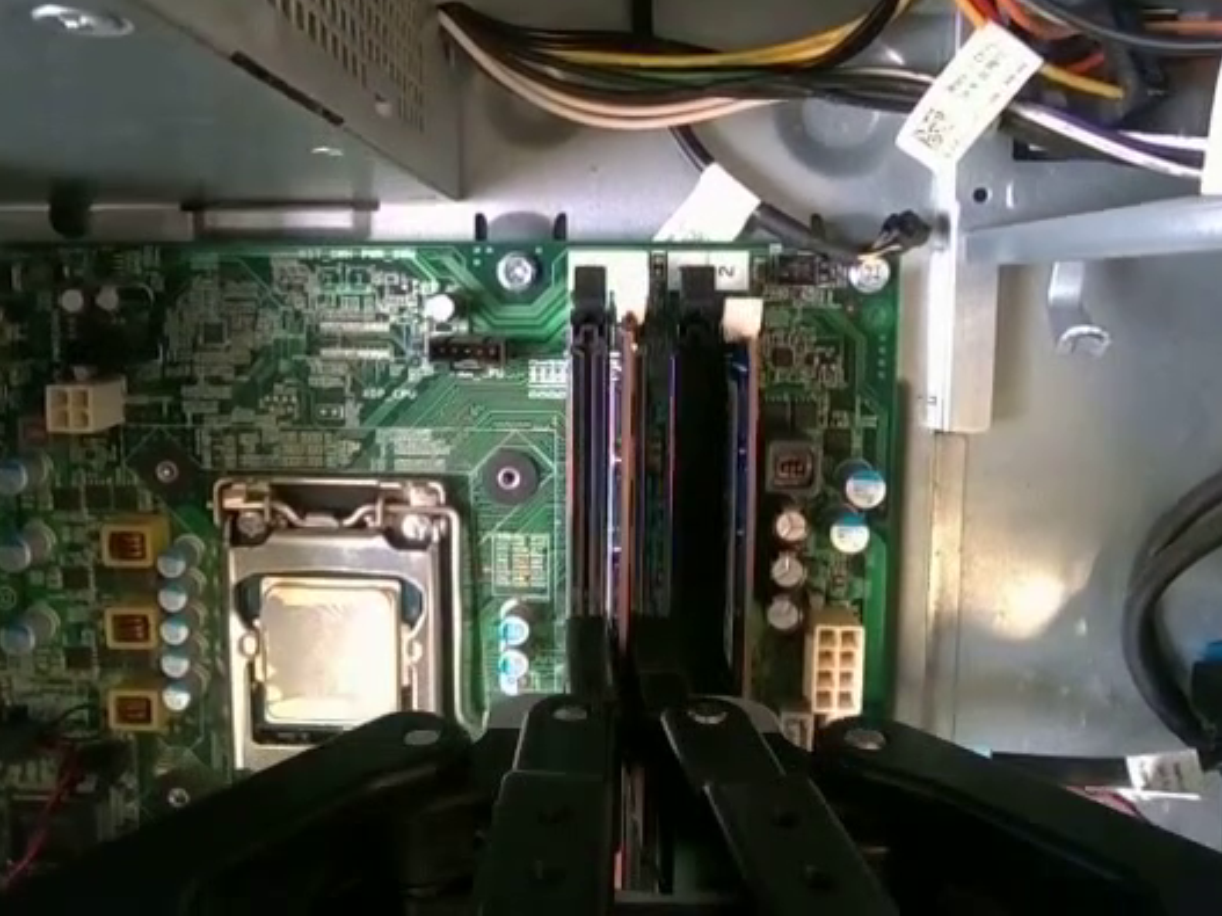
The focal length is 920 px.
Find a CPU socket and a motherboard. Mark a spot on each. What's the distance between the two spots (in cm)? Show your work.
CPU socket: pixel (344, 566), depth ≈ 19.4 cm
Motherboard: pixel (172, 511), depth ≈ 20.0 cm
Difference across the image ≈ 4.0 cm
Depth difference = 20.0 - 19.4 = 0.6 cm
Straight-line distance = √(difference across the image² + depth difference²) = √(4.0² + 0.6²) = 4.0 cm
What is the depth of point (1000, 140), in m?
0.19
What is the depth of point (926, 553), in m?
0.20
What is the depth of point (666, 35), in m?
0.19
